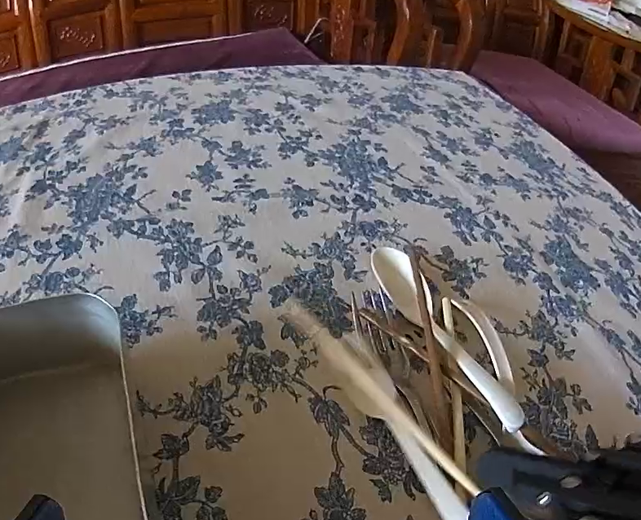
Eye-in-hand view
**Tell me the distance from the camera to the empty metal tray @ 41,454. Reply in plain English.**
Looking through the camera, the empty metal tray @ 41,454 is about 8.2 in away.

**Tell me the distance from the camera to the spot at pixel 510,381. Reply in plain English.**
Looking through the camera, the spot at pixel 510,381 is about 10.0 in away.

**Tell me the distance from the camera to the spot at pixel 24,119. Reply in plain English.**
Looking through the camera, the spot at pixel 24,119 is about 20.3 in away.

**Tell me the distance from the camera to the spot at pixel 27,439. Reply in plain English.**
Looking through the camera, the spot at pixel 27,439 is about 8.4 in away.

